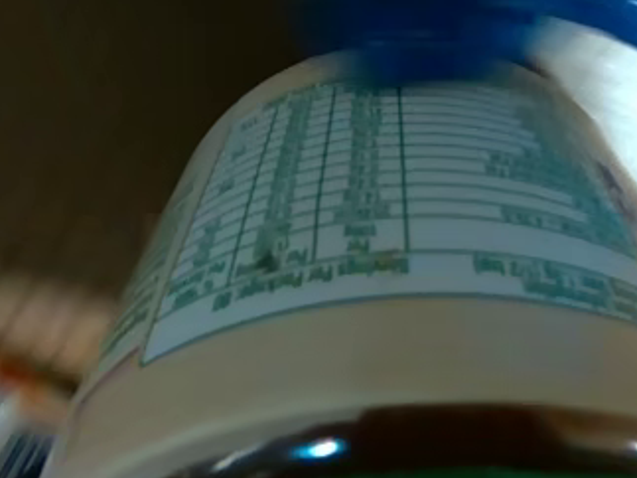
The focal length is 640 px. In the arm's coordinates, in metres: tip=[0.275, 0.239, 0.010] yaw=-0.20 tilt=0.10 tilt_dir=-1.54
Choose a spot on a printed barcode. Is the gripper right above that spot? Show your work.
Printed barcode: at (26, 449)
Going straight down, the gripper lands at: (405, 319)
Error right in the picture: about -0.062 m
Error up in the picture: about -0.012 m
Picture right, in the arm's axes = (cos(yaw), sin(yaw)) = (cos(-0.20), sin(-0.20)) = (0.980, -0.199)
Picture up, in the arm's axes = (-sin(yaw), cos(yaw)) = (0.199, 0.980)
Move = error right * picture right + error up * picture up = -0.062 * (0.980, -0.199) + (-0.012) * (0.199, 0.980) = (-0.063, 0.001) m
Target = tip + move = (0.275, 0.239) + (-0.063, 0.001) = (0.212, 0.240) m
Distance to move = sqrt((-0.063)^2 + 0.001^2) = 0.063 m
Lined up (within 0.02 m)? 0.063 >= 0.02, so no
